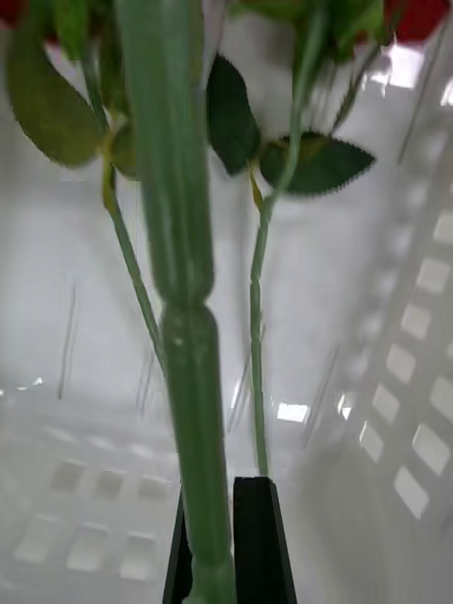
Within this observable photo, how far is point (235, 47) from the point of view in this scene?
17.2cm

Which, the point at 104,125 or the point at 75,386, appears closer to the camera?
the point at 104,125

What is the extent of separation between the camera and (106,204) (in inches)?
7.77

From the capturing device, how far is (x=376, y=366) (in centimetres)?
21.4

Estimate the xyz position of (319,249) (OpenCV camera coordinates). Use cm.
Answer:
(5.5, -3.0, 20.8)

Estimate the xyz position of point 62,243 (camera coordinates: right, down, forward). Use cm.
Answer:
(-8.7, -3.3, 20.3)

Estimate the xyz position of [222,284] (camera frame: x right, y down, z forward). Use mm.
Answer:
(0, -11, 213)

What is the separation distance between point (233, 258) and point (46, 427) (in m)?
0.158

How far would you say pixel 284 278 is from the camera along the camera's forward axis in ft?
0.696

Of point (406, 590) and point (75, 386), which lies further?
point (75, 386)

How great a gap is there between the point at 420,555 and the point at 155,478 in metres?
0.150

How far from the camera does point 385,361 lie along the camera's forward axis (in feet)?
0.684

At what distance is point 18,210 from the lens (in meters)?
0.198

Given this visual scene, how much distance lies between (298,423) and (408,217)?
0.138 meters

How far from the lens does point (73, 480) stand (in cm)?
21.9

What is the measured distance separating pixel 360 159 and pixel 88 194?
13.9cm

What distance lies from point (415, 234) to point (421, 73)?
82 mm

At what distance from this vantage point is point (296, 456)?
9.32 inches

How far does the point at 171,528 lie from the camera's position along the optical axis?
207mm

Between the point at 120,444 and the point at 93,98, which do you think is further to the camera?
the point at 120,444

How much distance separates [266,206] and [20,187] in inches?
5.14
